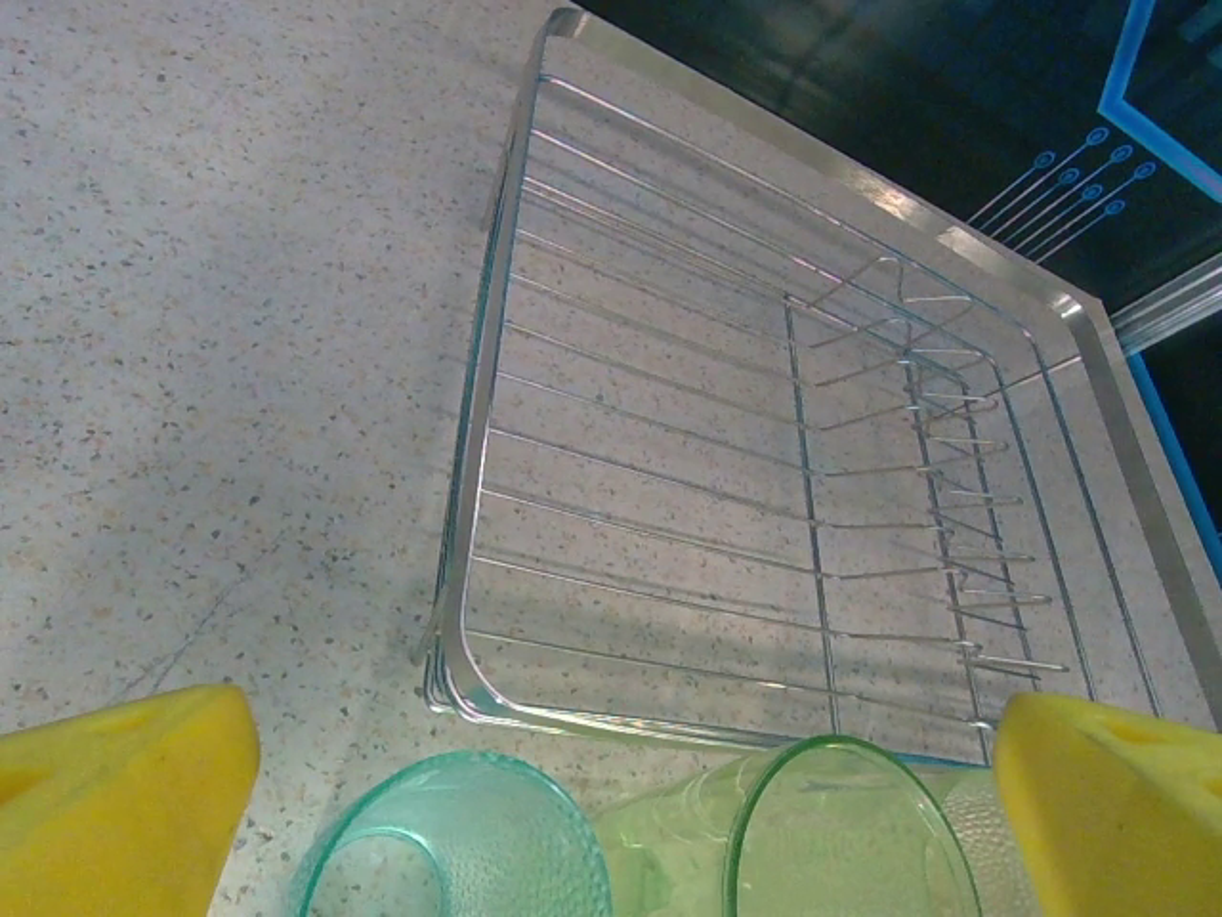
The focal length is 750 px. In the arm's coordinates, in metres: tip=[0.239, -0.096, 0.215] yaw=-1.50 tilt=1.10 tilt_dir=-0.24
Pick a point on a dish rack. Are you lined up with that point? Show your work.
Dish rack: at (749, 514)
Going straight down, the gripper lands at: (302, 830)
Gap right in the image ≈ 0.202 m
Gap up in the image ≈ 0.167 m
Image right, in the arm's axes = (cos(yaw), sin(yaw)) = (cos(-1.50), sin(-1.50)) = (0.071, -0.997)
Image up, in the arm's axes = (-sin(yaw), cos(yaw)) = (0.997, 0.071)
Move = gap right × image right + gap up × image up = 0.202 × (0.071, -0.997) + 0.167 × (0.997, 0.071) = (0.181, -0.190) m
Target = tip + move = (0.239, -0.096) + (0.181, -0.190) = (0.420, -0.286) m
Length of the move = √(0.181² + (-0.190)²) = 0.262 m
Lined up (within 0.02 m)? 0.262 ≥ 0.02, so no
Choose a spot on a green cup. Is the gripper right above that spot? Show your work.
Green cup: at (821, 826)
Going straight down, the gripper lands at: (302, 830)
Gap right in the image ≈ 0.117 m
Gap up in the image ≈ 0.000 m
Image right, in the arm's axes = (cos(yaw), sin(yaw)) = (cos(-1.50), sin(-1.50)) = (0.071, -0.997)
Image up, in the arm's axes = (-sin(yaw), cos(yaw)) = (0.997, 0.071)
Move = gap right × image right + gap up × image up = 0.117 × (0.071, -0.997) + 0.000 × (0.997, 0.071) = (0.008, -0.117) m
Target = tip + move = (0.239, -0.096) + (0.008, -0.117) = (0.247, -0.213) m
Length of the move = √(0.008² + (-0.117)²) = 0.117 m
Lined up (within 0.02 m)? 0.117 ≥ 0.02, so no
